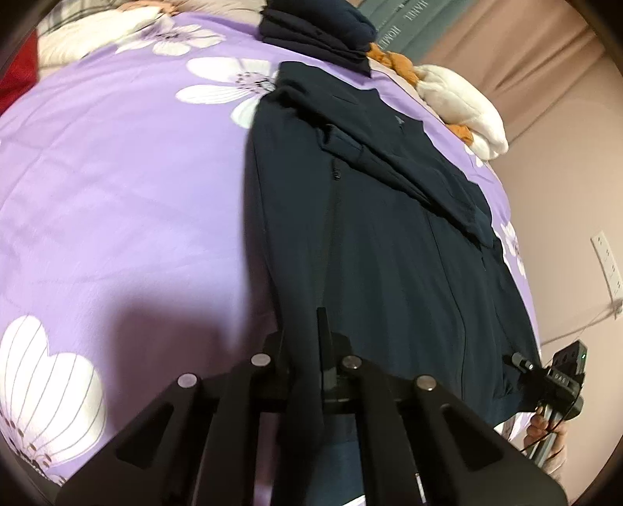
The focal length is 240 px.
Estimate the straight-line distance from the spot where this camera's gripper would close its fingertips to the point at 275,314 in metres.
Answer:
0.024

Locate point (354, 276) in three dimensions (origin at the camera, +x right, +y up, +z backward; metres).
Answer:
(0.031, -0.017, -0.179)

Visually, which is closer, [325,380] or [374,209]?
[325,380]

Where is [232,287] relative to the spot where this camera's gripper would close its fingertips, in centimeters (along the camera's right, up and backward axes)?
(-4.8, 1.5, -0.7)

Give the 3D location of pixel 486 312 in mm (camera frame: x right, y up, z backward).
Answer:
(240, -80, -260)

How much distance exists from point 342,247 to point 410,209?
149 millimetres

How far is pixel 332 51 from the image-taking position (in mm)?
422

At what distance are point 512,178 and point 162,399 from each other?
1.746 m

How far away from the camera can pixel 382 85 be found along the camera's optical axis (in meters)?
0.515

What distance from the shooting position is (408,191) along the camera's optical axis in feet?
0.956

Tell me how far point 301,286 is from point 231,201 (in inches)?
3.30

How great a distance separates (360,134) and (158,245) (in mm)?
249

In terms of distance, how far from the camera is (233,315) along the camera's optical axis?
0.130 meters

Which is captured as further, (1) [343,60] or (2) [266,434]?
(1) [343,60]

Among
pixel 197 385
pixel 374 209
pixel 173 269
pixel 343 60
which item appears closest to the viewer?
pixel 197 385

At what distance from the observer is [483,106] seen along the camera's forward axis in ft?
1.900

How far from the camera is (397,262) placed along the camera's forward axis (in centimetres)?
21.3

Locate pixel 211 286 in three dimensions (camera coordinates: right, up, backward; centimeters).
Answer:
(-6.0, -1.9, -13.1)

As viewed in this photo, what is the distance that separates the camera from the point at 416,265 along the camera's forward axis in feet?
0.747

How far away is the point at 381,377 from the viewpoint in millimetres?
71

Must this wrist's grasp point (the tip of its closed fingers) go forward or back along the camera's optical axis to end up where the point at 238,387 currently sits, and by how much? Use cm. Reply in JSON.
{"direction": "back", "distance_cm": 6.7}

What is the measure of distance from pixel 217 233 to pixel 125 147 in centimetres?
11.7

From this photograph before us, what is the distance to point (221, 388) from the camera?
0.067 m

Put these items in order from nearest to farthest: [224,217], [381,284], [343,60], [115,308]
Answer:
[115,308], [224,217], [381,284], [343,60]

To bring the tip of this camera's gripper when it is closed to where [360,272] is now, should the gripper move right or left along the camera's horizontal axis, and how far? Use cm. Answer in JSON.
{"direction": "right", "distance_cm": 3.7}

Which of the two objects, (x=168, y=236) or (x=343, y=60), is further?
(x=343, y=60)

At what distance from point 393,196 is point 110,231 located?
28.5 cm
